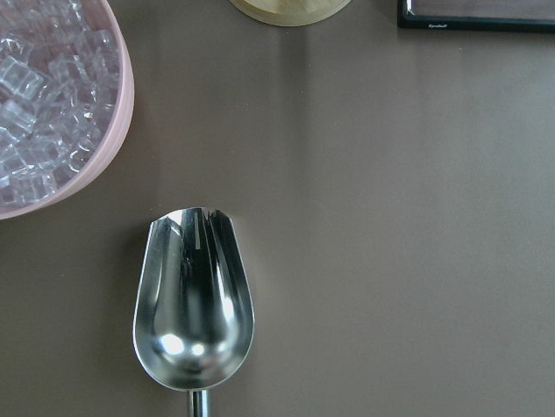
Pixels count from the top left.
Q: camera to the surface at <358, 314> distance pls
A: 0.357 metres
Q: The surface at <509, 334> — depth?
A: 0.354 metres
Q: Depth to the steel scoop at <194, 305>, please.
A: 0.335 metres
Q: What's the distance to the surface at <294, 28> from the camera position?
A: 0.365 metres
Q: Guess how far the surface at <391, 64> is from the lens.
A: 0.363 metres
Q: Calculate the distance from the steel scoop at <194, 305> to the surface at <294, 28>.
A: 0.259 metres
